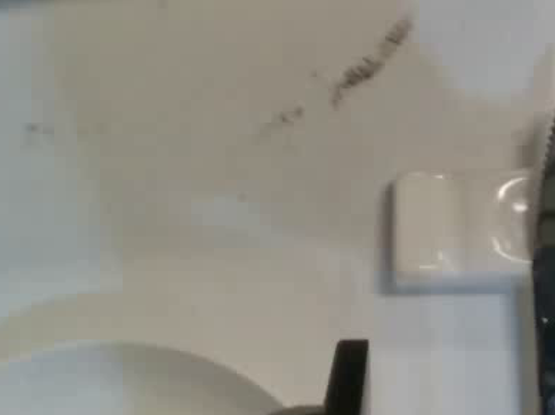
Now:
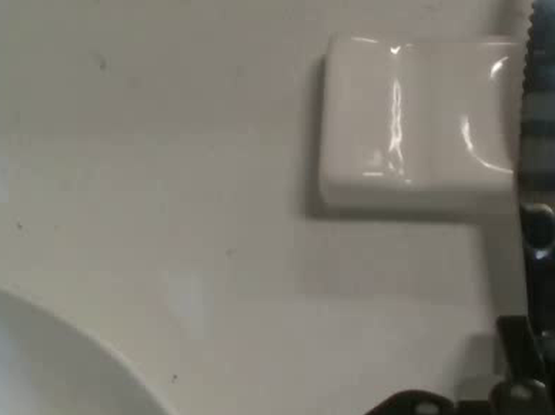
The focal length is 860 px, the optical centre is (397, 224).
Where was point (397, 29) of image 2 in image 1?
[442, 163]
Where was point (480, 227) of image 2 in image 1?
[506, 296]
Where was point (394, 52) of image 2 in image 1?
[440, 177]
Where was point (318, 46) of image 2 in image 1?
[386, 175]
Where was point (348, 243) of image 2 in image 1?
[415, 311]
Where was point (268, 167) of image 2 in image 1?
[359, 261]
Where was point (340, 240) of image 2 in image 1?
[409, 309]
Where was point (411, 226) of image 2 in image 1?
[457, 297]
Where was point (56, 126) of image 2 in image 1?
[216, 240]
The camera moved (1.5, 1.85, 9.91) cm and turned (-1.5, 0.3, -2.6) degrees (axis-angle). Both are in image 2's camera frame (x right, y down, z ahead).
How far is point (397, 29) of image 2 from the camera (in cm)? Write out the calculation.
Match in image 1: (442, 163)
Lens distortion: small
Without the rotation = (442, 163) rotated by (1.5, -0.3, 2.6) degrees = (441, 142)
Disparity in y = 142 - 29 = 113 px
Pixels from centre = 142 - 224 = -82 px
Depth = (focal length * move down - pixels from centre * move ahead) / disparity = (860 * 1.85 - (-82) * 9.91) / 113 = (1591 - (-812.62)) / 113 = 2403.62 / 113 = 21.3 cm
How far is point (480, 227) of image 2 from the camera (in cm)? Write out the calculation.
Match in image 1: (506, 296)
Lens distortion: small
Without the rotation = (506, 296) rotated by (1.5, -0.3, 2.6) degrees = (498, 278)
Disparity in y = 278 - 227 = 51 px
Pixels from centre = 278 - 224 = 54 px
Depth = (focal length * move down - pixels from centre * move ahead) / disparity = (860 * 1.85 - 54 * 9.91) / 51 = (1591 - 535.14) / 51 = 1055.86 / 51 = 20.7 cm
